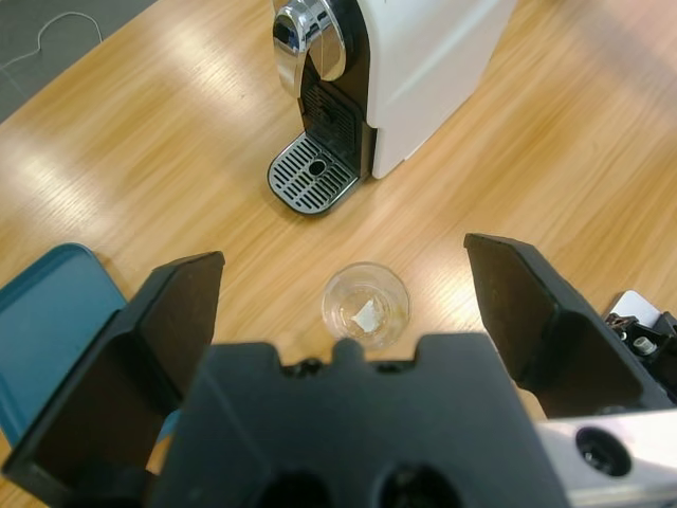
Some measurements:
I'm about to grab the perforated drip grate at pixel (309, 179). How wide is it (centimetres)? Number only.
8.3
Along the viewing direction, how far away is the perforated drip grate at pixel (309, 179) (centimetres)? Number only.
34.0
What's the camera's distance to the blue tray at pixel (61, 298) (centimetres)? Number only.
33.6
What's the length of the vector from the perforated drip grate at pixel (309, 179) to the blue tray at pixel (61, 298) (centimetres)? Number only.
29.8
